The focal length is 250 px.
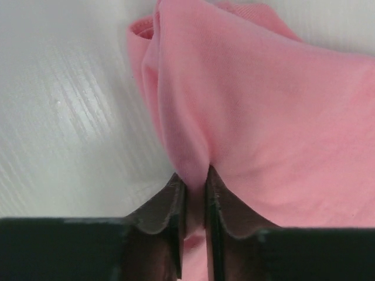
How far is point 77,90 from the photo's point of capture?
0.124 metres

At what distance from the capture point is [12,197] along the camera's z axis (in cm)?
13.6

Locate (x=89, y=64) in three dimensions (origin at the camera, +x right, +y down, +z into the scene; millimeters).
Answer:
(-46, -36, 120)

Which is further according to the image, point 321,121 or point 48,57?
point 321,121

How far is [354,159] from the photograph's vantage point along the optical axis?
0.500ft

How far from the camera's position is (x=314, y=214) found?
164mm

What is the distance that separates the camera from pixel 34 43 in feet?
0.373

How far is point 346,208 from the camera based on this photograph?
0.166 metres

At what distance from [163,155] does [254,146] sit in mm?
51

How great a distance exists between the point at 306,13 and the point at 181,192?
113 millimetres

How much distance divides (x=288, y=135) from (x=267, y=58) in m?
0.044

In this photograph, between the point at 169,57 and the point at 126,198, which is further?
the point at 126,198

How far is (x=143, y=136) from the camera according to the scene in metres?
0.137

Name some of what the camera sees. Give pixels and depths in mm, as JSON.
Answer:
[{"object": "pink t-shirt", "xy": [309, 117], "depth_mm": 136}]

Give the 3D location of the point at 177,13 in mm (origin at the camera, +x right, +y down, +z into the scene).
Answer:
(-4, -56, 112)

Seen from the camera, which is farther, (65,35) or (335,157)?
(335,157)

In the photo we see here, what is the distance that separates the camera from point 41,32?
0.370ft

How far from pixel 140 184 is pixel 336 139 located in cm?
11.7
